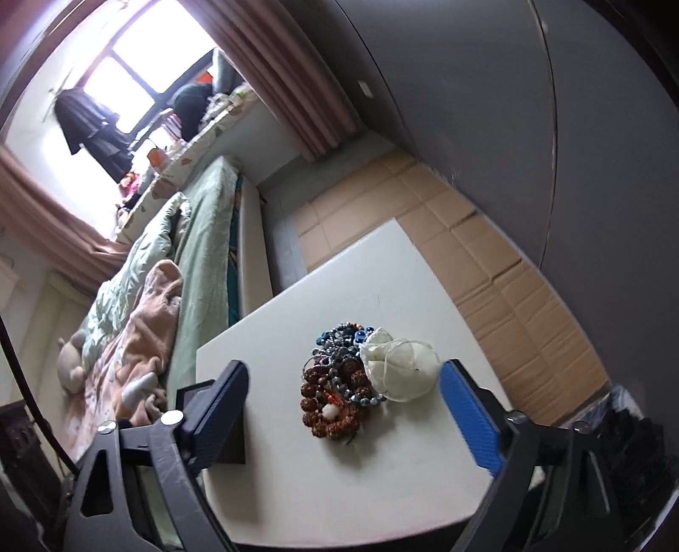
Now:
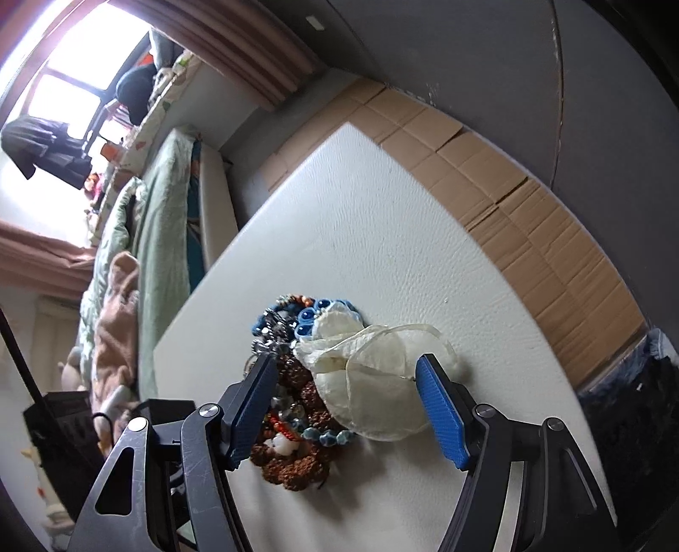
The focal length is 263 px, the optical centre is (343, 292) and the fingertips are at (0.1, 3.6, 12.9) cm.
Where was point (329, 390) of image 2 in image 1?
[374, 369]
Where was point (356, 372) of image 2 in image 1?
[388, 362]
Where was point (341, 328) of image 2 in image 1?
[383, 340]
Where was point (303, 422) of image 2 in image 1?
[350, 392]
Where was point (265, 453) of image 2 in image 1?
[317, 416]
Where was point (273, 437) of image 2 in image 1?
[322, 407]
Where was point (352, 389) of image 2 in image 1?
[386, 370]
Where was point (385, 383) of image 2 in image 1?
[402, 369]
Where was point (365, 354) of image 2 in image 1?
[394, 352]
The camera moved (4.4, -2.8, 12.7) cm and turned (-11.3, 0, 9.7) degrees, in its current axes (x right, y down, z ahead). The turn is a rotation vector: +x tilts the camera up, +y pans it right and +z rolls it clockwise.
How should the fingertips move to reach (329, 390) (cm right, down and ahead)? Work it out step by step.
Same point in image 1: (374, 369)
Lens distortion: small
Corrected for the turn = (374, 369) rotated by (11.3, 0, -9.7) degrees = (381, 309)
Shift in y = 309 - 390 = -81 px
Pixels from centre = 309 - 292 = 17 px
Depth = (focal length · move down - pixels from centre · move ahead) / shift = (263 · (-2.8) - 17 · 12.7) / (-81) = (-736.4 - 215.9) / (-81) = -952.3 / (-81) = 11.8 cm
Right of the camera ≈ -0.6 cm
Down from the camera ≈ 4.6 cm
Offset = (right, down, depth) - fingertips = (-0.6, 4.6, 11.8) - (0.1, 3.6, 12.9) = (-0.7, 1.0, -1.1) cm
Would closing now pinch that exact spot? yes
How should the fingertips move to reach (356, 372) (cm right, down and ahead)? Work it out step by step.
Same point in image 1: (388, 362)
Lens distortion: small
Corrected for the turn = (388, 362) rotated by (11.3, 0, -9.7) degrees = (393, 301)
Shift in y = 301 - 372 = -71 px
Pixels from centre = 301 - 292 = 9 px
Depth = (focal length · move down - pixels from centre · move ahead) / shift = (263 · (-2.8) - 9 · 12.7) / (-71) = (-736.4 - 114.3) / (-71) = -850.7 / (-71) = 12.0 cm
Right of the camera = (x - centre x) · depth / focal length = (356 - 343) · 12.0 / 263 = 0.6 cm
Down from the camera = (y - centre y) · depth / focal length = (372 - 292) · 12.0 / 263 = 3.7 cm
Offset = (right, down, depth) - fingertips = (0.6, 3.7, 12.0) - (0.1, 3.6, 12.9) = (0.5, 0.1, -0.9) cm
Would closing now pinch that exact spot? yes
